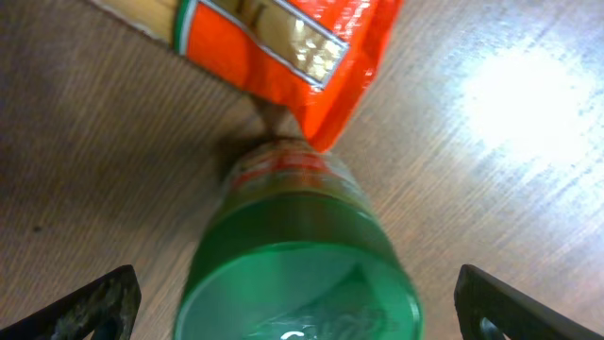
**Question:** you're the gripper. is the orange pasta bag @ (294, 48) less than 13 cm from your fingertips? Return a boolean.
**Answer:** true

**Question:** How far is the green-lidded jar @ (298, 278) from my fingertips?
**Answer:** about 2.6 cm

